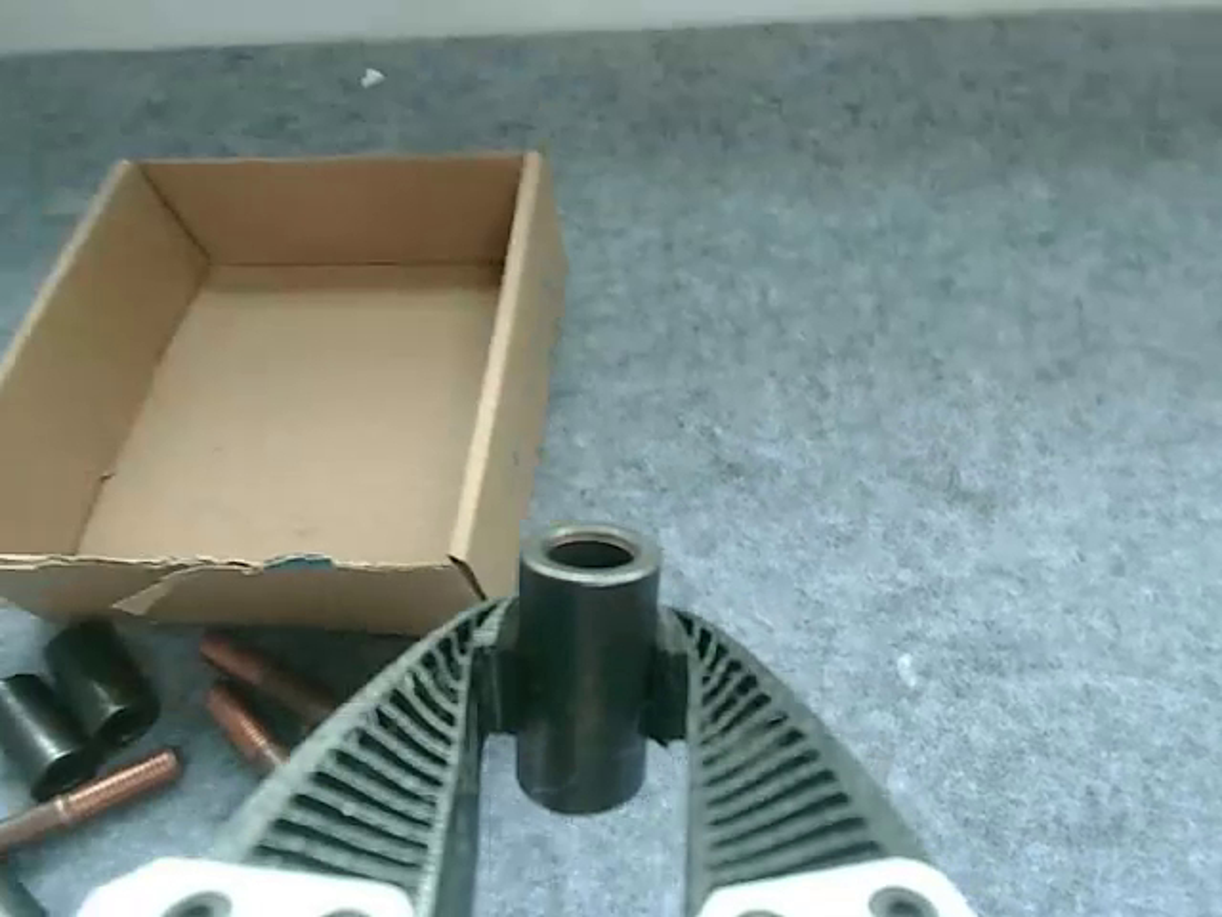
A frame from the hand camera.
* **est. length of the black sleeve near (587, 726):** 39 millimeters.
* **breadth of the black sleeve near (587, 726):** 17 millimeters.
